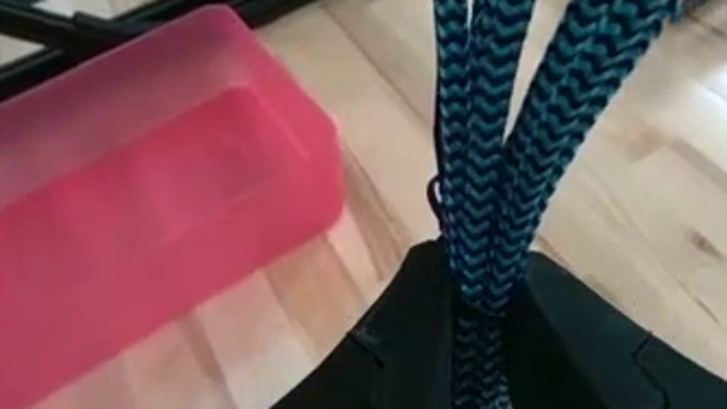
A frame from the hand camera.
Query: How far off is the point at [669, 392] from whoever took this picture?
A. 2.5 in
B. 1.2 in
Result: A
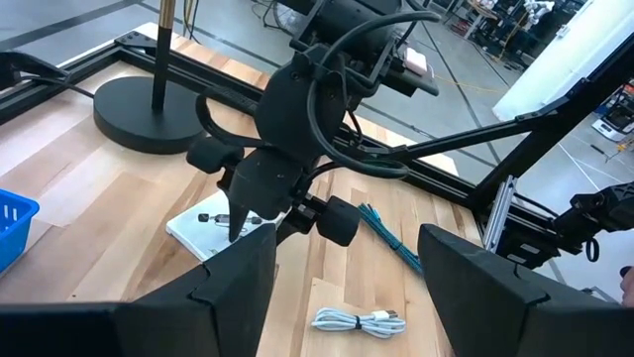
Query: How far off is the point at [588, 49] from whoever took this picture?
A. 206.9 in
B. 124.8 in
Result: B
